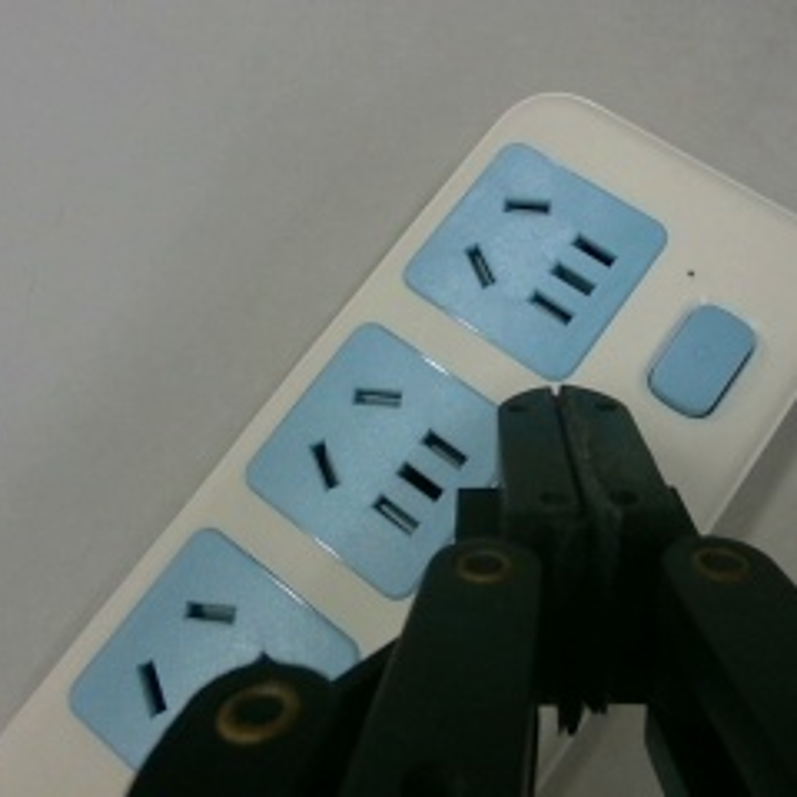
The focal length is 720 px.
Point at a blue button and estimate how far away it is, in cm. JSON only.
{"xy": [712, 347], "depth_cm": 11.6}
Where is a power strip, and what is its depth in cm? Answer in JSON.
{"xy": [592, 270], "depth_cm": 12.2}
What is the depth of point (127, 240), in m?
0.17
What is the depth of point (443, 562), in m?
0.07
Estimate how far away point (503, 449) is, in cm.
8.6
